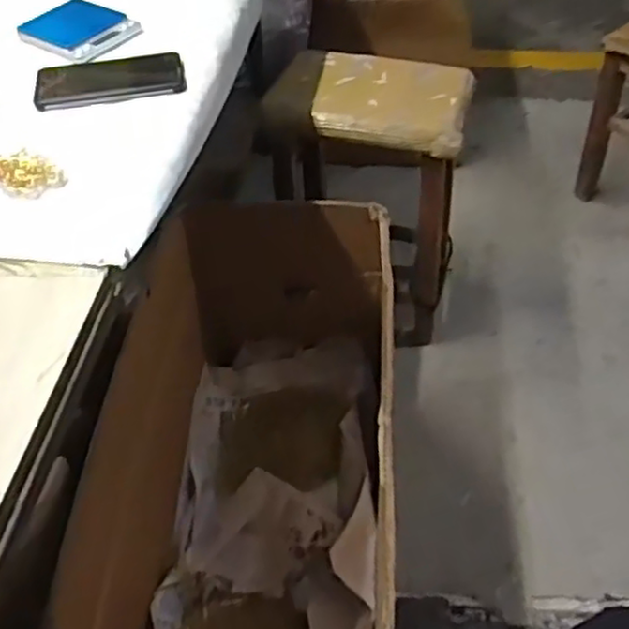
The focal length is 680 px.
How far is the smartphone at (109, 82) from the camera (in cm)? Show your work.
Edge pixels: (34, 91), (184, 71)
Real span across the view ≈ 17.7 cm
Apparent span = √((184 − 34)² + (91 − 71)²) = 151 px
Distance = focal length × real span / apparent span = 680 × 17.7 / 151 = 79.7 cm
